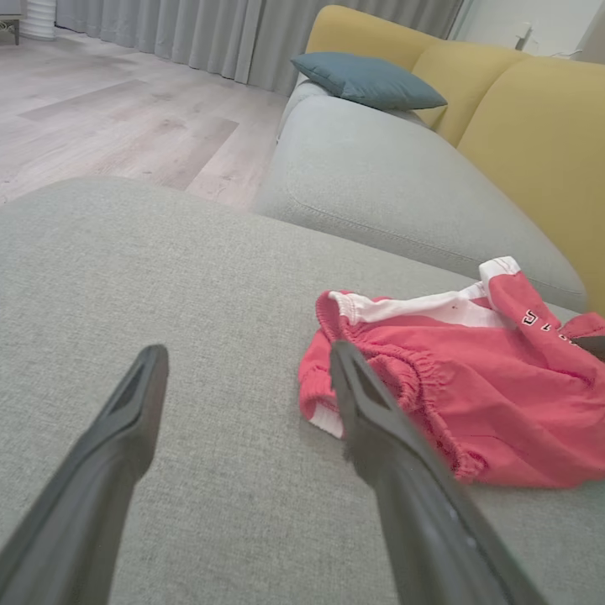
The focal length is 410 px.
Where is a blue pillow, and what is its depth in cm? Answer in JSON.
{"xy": [364, 81], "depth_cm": 148.9}
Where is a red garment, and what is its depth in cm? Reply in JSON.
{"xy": [491, 396], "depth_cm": 22.0}
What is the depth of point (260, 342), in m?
0.270
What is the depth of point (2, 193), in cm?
105.9
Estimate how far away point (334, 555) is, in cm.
18.0
